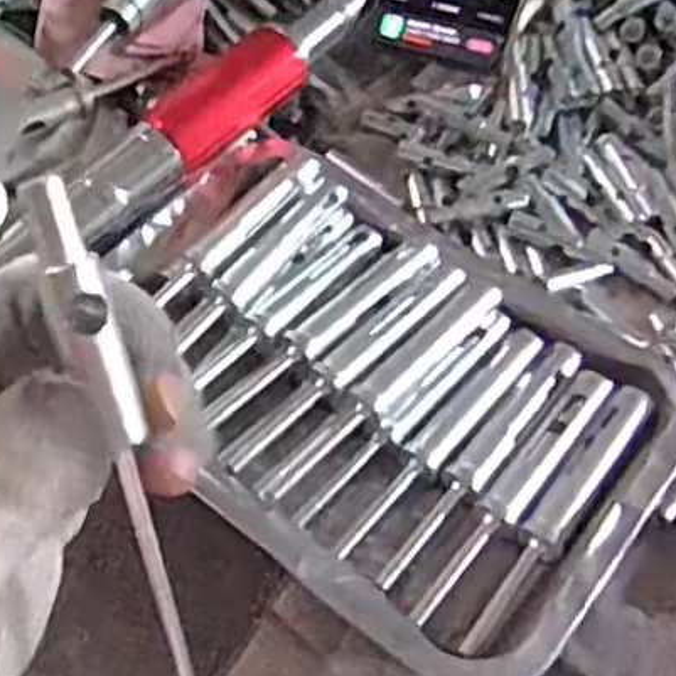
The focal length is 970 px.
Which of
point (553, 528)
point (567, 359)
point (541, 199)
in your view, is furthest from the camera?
point (541, 199)

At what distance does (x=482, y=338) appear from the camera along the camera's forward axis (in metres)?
0.467

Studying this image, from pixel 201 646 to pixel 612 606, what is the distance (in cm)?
17.2

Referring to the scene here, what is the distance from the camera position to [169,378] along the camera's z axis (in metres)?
0.184

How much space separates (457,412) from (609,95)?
20.8cm

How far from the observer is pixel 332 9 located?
524 millimetres

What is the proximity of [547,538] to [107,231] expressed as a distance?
24.2 cm

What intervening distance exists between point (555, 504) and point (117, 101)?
300 millimetres

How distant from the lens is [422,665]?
0.364 m

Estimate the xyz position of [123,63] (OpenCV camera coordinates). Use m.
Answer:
(-0.116, -0.149, 0.514)

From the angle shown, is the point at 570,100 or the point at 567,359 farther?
the point at 570,100

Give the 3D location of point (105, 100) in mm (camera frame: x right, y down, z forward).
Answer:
(-123, -126, 504)

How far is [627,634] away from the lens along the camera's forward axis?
1.375 ft

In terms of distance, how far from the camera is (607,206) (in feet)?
1.685

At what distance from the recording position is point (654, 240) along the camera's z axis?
51.1 centimetres

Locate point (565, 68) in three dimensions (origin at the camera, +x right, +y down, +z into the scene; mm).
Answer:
(120, -144, 533)

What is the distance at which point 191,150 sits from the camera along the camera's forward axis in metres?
0.477

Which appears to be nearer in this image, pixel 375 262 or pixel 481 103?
pixel 375 262

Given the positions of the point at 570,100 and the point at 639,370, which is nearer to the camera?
the point at 639,370

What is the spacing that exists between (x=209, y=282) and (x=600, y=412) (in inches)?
7.25

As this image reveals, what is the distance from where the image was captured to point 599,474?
16.83 inches

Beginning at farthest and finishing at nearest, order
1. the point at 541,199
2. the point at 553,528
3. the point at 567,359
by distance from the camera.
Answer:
the point at 541,199
the point at 567,359
the point at 553,528

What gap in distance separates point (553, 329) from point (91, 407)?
340 mm
